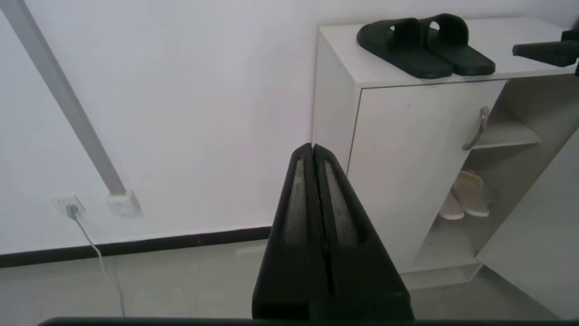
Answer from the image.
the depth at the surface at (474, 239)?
41.1 in
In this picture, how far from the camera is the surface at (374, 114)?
20.4 in
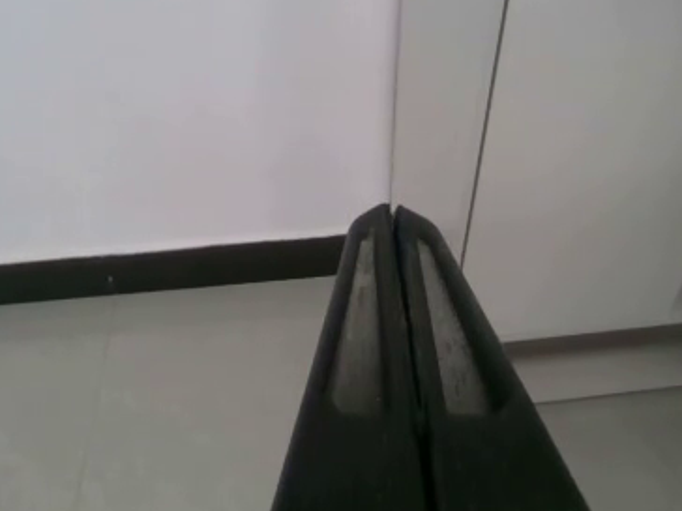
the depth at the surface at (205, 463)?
30.2 in
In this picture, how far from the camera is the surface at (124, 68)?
29.0 in
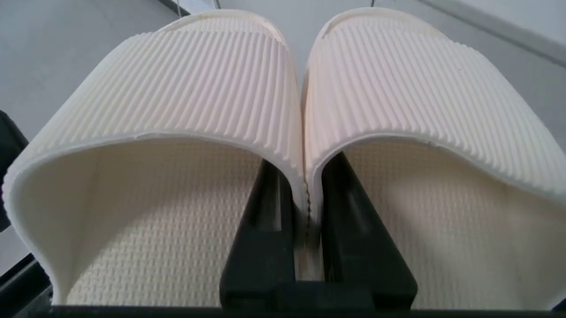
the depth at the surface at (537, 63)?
9.0 in
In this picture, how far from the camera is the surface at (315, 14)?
14.3 in
